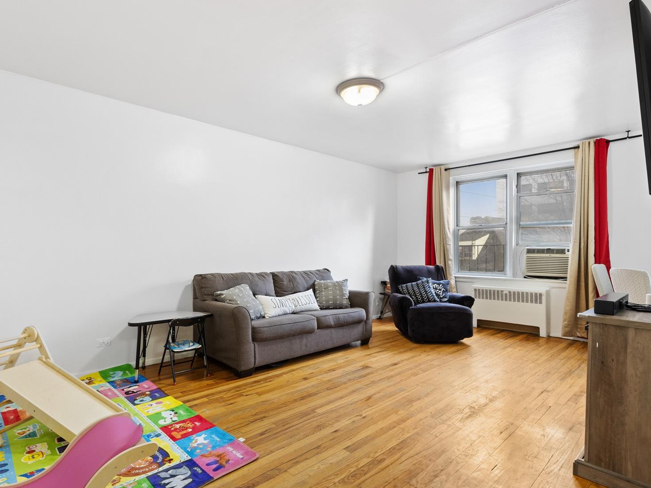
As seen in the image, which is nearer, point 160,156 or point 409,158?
point 160,156

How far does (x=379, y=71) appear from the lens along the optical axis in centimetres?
307

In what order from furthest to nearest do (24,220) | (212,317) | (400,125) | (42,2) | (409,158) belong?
1. (409,158)
2. (400,125)
3. (212,317)
4. (24,220)
5. (42,2)

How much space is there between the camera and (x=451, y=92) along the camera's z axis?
3.53m

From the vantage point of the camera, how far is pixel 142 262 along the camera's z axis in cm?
368

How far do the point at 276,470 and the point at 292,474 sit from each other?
9cm

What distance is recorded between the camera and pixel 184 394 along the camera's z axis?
2970 mm

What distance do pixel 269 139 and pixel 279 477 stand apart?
3977 mm

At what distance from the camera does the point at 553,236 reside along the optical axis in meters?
5.66

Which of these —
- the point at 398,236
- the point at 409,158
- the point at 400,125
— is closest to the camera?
the point at 400,125

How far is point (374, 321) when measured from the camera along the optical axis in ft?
20.6

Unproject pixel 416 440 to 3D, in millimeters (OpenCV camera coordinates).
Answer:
(547, 1201, 2364)

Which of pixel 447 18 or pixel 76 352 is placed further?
pixel 76 352

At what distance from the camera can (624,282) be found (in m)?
3.51

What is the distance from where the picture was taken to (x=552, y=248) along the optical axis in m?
5.63

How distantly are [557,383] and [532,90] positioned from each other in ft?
8.48

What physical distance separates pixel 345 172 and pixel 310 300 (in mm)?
2493

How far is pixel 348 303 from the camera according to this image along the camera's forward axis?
4.78 metres

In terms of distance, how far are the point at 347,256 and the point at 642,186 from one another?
3701 millimetres

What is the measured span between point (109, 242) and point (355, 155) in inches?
146

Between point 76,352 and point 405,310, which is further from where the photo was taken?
point 405,310

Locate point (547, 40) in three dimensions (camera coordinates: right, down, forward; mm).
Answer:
(1479, -1366, 2718)

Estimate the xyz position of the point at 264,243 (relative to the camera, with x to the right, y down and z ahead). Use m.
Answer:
(-0.80, -0.01, 4.85)
